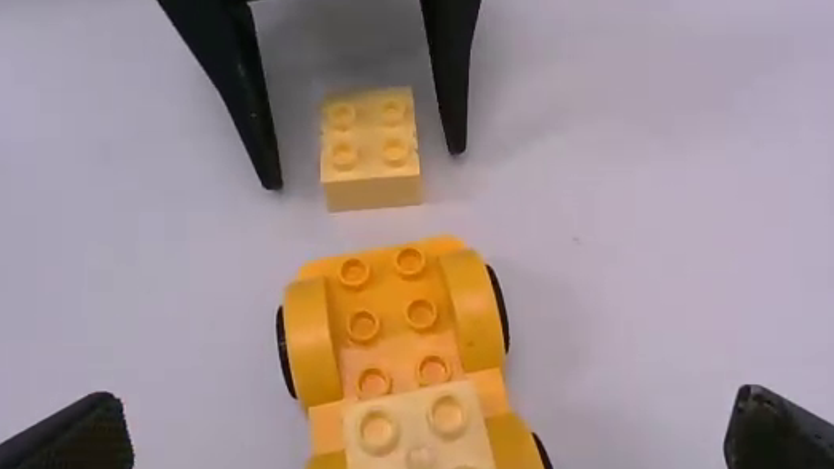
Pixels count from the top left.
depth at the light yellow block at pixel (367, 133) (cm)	20.5
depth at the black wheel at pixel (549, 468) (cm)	14.7
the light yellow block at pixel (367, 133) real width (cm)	3.1
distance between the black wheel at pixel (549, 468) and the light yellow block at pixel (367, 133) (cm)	11.4
